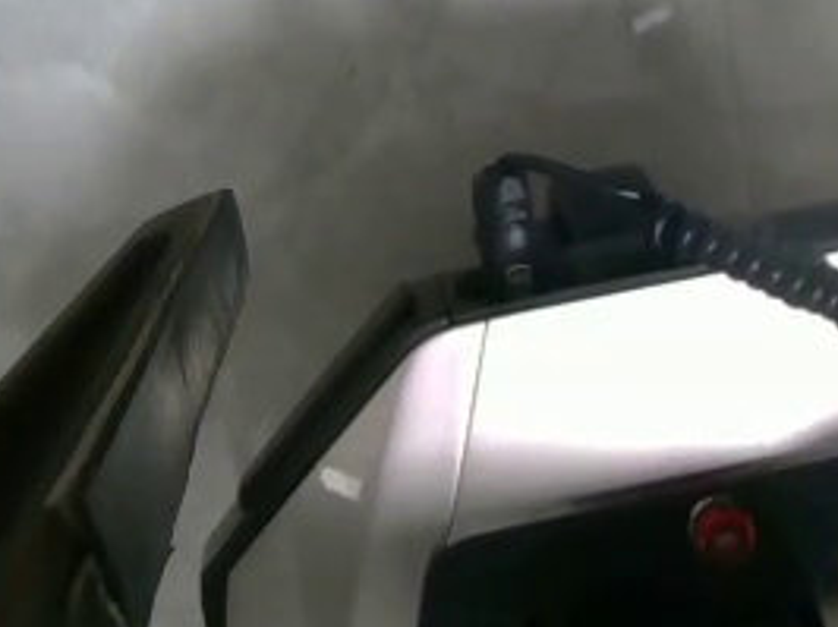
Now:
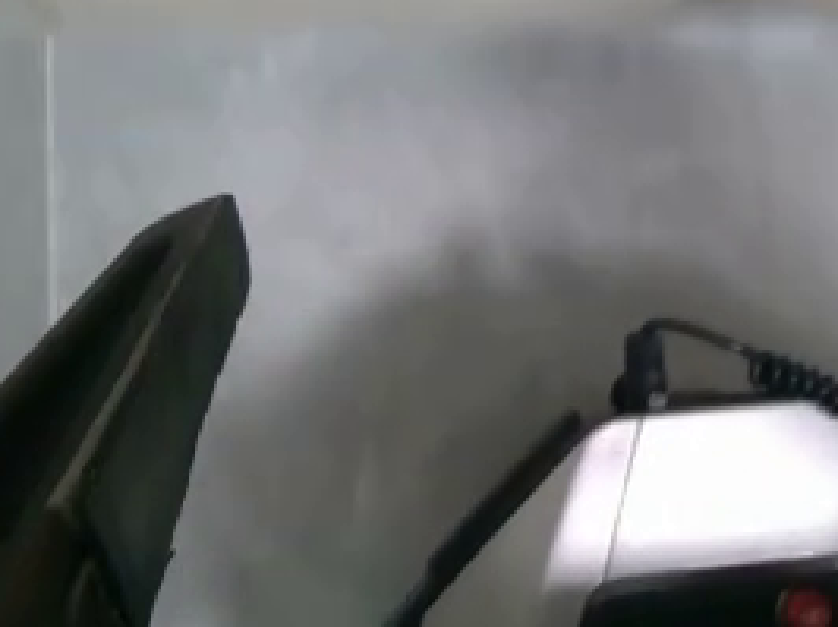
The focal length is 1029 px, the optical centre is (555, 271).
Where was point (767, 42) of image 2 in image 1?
out of view
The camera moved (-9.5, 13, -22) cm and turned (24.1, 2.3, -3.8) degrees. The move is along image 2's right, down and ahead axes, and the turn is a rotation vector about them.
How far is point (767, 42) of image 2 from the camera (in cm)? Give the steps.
Same point in image 1: out of view, so can't triangulate
Depth by eye: about 88.2 cm
